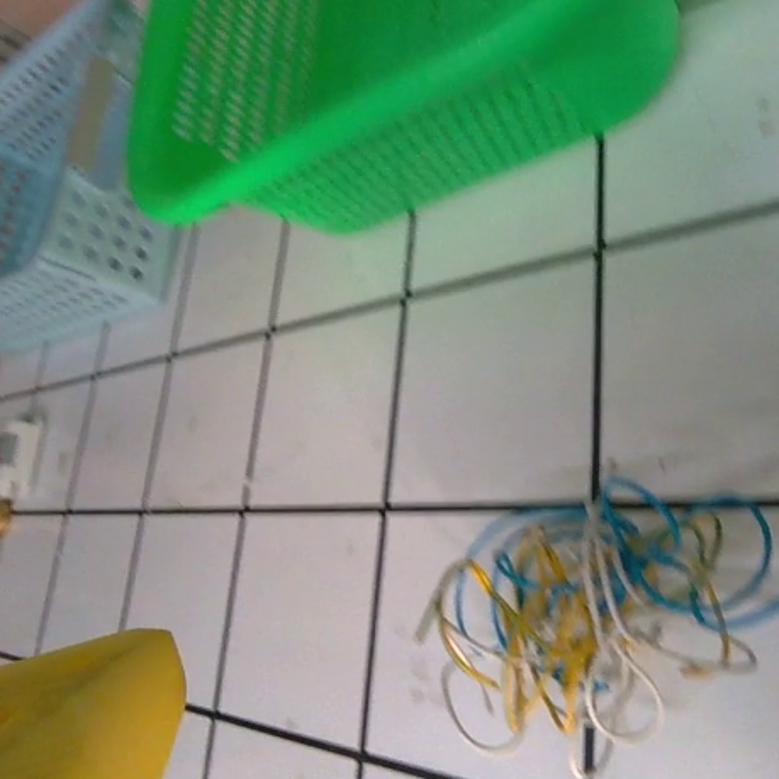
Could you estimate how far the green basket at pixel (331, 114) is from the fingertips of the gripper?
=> Approx. 7.3 inches
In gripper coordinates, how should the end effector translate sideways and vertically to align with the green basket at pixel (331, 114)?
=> Left: 1.9 inches / up: 2.5 inches
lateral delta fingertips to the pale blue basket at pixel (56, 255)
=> Left: 9.7 inches
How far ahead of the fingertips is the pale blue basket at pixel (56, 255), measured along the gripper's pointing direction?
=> Approx. 12.8 inches
